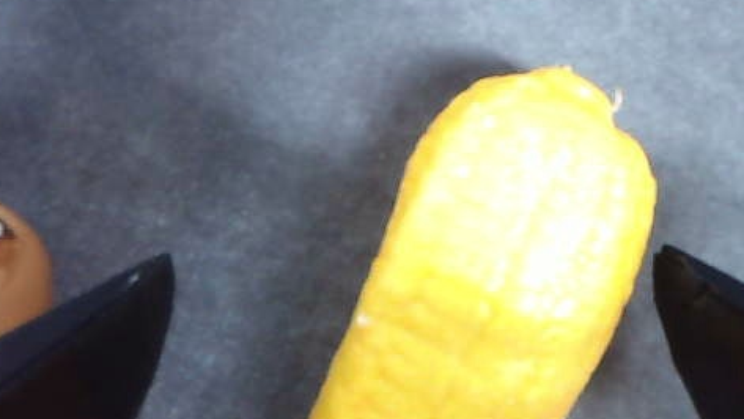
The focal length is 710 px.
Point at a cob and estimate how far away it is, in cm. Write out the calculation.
Pixel: (491, 287)
Edge pixels: (371, 266), (600, 360)
Size in pixels = √((600 - 371)² + (360 - 266)²) = 248 px
Real size ≈ 3.9 cm
Depth = focal length × real size / size in pixels = 710 × 3.9 / 248 = 11.2 cm
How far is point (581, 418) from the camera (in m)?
0.144
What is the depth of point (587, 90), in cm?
12.4
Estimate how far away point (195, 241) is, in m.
0.160
